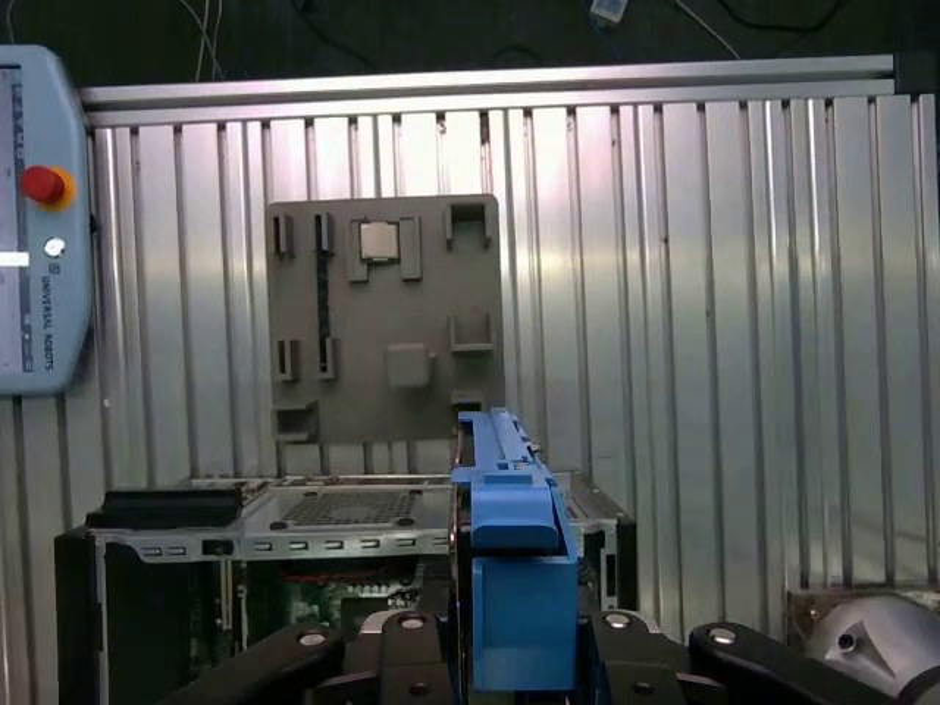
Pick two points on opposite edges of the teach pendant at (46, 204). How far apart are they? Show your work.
Physical size ≈ 29.3 cm
Edge pixels: (46, 49), (46, 392)
Size in the image = 392 - 49 = 343 px
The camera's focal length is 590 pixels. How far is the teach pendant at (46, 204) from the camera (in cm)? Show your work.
Distance = focal length · physical size / size in the image = 590 · 29.3 / 343 = 50.4 cm
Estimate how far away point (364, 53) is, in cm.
136.1
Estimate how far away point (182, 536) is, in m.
0.356
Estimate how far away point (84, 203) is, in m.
0.497
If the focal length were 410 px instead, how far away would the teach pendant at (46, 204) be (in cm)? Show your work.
Distance = focal length · physical size / size in the image = 410 · 29.3 / 343 = 35.0 cm
